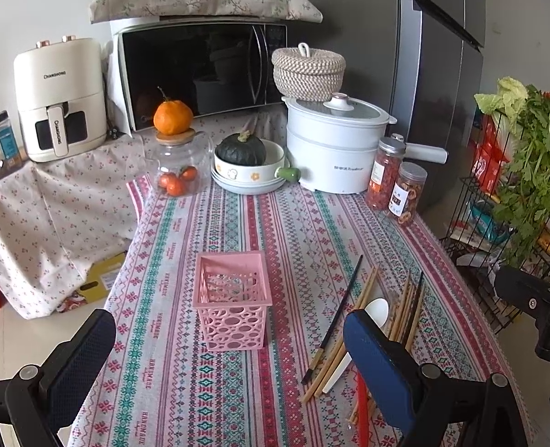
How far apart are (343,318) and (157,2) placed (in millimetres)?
671

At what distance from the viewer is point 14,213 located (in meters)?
0.461

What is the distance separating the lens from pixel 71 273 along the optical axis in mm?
557

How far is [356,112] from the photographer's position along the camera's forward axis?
56.0 cm

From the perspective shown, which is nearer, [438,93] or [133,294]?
[133,294]

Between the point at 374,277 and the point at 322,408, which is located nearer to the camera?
the point at 322,408

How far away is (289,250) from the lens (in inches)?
18.57

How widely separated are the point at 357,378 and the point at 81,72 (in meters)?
0.776

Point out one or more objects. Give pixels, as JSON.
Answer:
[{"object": "pink basket", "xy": [232, 299]}]

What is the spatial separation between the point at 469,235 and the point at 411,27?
547 mm

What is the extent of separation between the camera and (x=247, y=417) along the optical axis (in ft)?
0.816

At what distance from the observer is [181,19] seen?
1.609ft

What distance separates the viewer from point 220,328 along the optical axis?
28.7 cm

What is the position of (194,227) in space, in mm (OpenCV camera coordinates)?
(-145, 7, 496)

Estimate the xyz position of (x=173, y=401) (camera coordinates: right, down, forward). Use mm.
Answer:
(-105, 198, 252)

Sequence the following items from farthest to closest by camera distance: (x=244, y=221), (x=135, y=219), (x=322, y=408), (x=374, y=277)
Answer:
(x=135, y=219), (x=244, y=221), (x=374, y=277), (x=322, y=408)

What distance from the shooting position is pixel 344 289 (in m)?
0.411

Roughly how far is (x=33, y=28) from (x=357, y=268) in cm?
105.6
